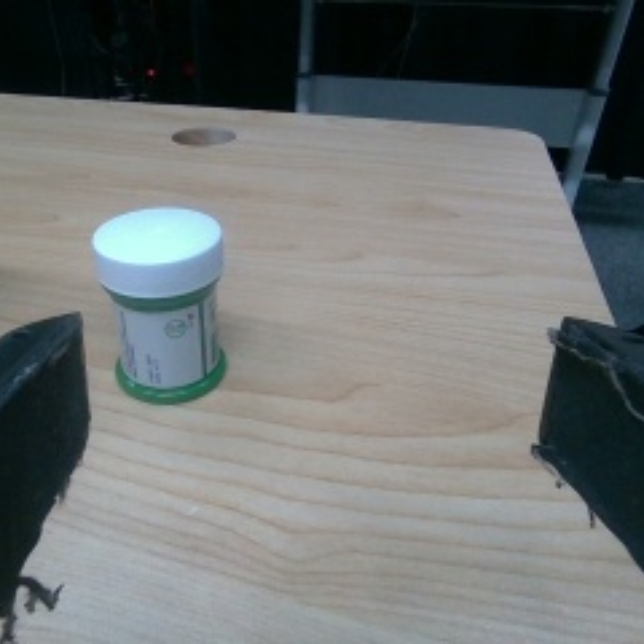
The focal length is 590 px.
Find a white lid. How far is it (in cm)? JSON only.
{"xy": [156, 245], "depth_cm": 17.6}
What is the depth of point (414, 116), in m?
1.47
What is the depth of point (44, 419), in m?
0.08
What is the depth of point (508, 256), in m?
0.29
